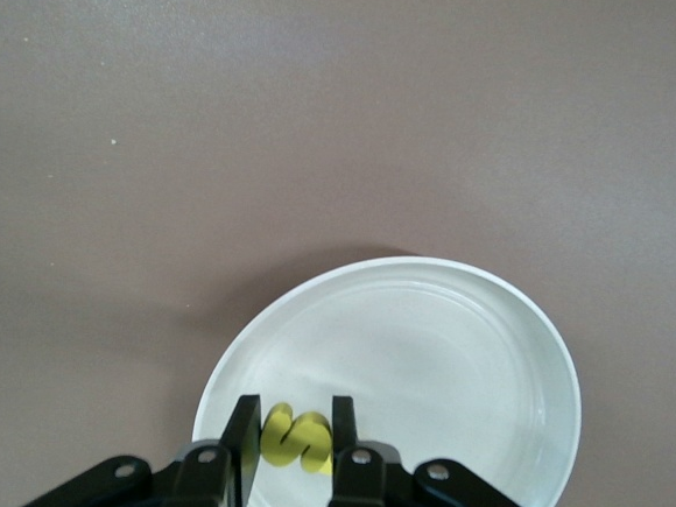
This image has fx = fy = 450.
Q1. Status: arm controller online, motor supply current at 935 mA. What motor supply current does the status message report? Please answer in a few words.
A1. 935 mA

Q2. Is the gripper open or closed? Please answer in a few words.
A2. Closed around an object.

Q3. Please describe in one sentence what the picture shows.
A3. A black two-fingered gripper holds a small, wavy yellow object above a round white plate on a plain brownish-grey surface.

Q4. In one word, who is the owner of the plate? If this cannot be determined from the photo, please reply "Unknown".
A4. Unknown

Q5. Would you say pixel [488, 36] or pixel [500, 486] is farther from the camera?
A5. Pixel [500, 486]

